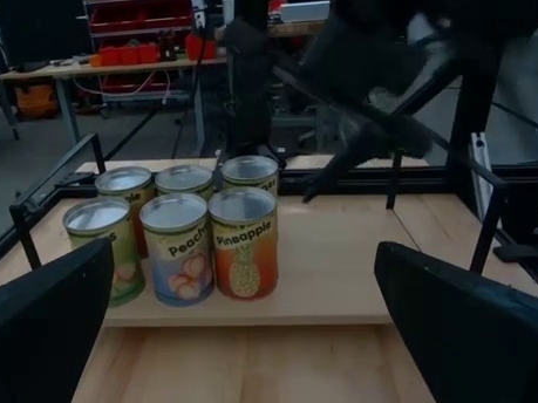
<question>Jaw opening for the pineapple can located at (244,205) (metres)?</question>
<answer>~0.06 metres</answer>
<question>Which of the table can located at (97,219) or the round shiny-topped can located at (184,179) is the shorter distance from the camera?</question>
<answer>the table can</answer>
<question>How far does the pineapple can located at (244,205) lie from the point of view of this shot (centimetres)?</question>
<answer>~37 centimetres</answer>
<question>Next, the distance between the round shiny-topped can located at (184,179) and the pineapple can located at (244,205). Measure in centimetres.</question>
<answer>~9 centimetres</answer>
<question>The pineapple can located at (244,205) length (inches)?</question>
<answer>~4 inches</answer>
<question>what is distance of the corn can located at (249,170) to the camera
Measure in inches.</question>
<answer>~17 inches</answer>
